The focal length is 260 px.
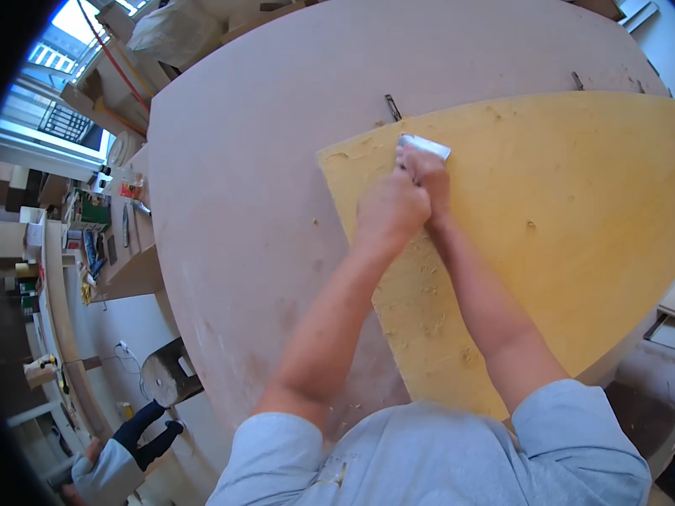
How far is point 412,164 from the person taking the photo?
375mm

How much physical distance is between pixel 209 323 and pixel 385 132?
0.545 meters

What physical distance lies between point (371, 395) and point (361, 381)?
0.039 m

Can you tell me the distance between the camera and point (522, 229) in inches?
16.19

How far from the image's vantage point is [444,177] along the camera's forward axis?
1.220 ft

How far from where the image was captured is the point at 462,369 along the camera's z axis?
431mm

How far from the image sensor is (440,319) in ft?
1.446

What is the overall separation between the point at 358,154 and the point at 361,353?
1.249ft

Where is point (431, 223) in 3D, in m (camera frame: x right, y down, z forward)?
(0.142, -0.046, 0.375)

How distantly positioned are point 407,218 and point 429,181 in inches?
3.89

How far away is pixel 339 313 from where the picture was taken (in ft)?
0.951

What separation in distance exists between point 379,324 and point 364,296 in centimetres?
17.8

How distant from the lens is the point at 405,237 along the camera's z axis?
0.309m

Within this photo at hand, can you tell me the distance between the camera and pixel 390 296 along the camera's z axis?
45.0 cm

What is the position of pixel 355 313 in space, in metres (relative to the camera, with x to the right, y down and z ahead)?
(0.021, 0.071, 0.299)

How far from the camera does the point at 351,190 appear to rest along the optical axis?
0.461 meters

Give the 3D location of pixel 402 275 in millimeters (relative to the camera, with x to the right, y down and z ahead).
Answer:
(114, 39, 447)

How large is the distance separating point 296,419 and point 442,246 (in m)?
0.305
